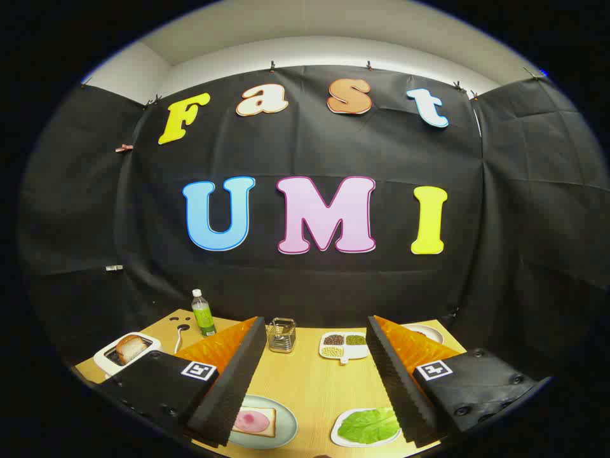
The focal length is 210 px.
Let me know the depth of the spot at pixel (x=445, y=252). (in cm) Leave out the unit. -> 73.2
Give me the range from the camera to the spot at pixel (x=444, y=162). (in cm) Leave out the unit. -> 71.7
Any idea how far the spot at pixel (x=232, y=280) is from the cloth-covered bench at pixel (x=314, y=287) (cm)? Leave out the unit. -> no cloth-covered bench in view
Do you see a pale wooden bench anywhere? Reply YES or NO. -> YES
